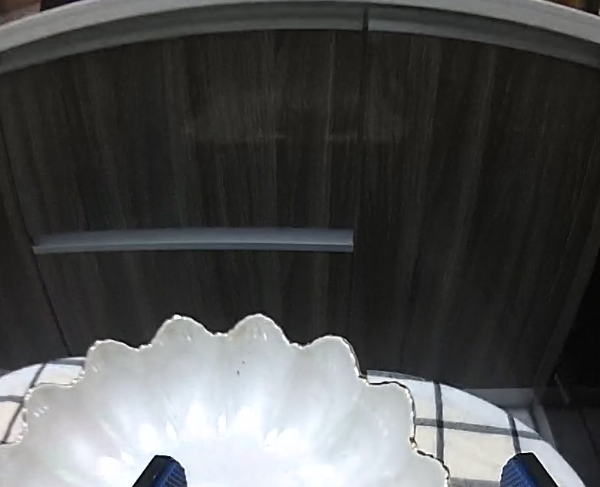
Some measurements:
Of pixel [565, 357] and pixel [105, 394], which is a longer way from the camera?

pixel [565, 357]

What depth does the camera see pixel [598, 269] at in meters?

0.646

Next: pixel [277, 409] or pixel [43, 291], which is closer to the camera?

pixel [277, 409]

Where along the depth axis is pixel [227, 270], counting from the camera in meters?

0.770

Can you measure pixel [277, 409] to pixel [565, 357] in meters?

0.661

